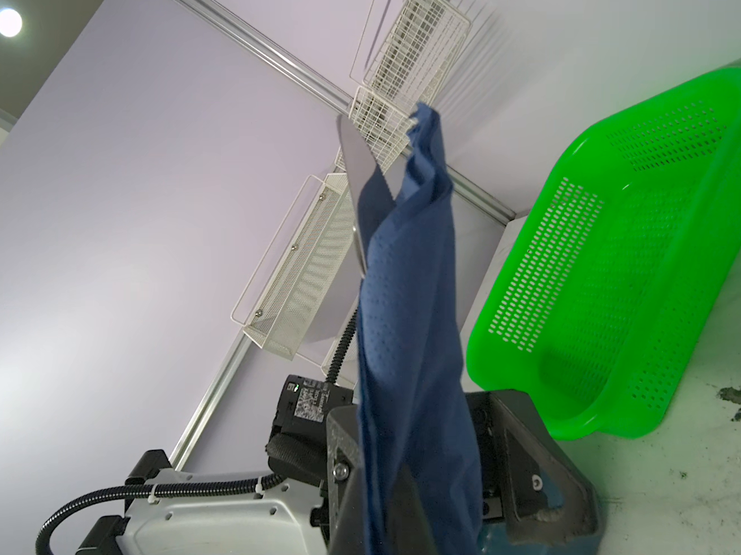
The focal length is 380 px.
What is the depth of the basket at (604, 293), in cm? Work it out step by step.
Physical size ≈ 24.8 cm
Edges: (536, 201), (720, 286)
Size in pixels = √((720 − 536)² + (286 − 201)²) = 203 px
Distance = focal length × physical size ÷ size in pixels = 380 × 24.8 ÷ 203 = 46.4 cm
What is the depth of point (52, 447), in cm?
68.0
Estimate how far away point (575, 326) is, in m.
0.511
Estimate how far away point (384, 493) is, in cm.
7.4
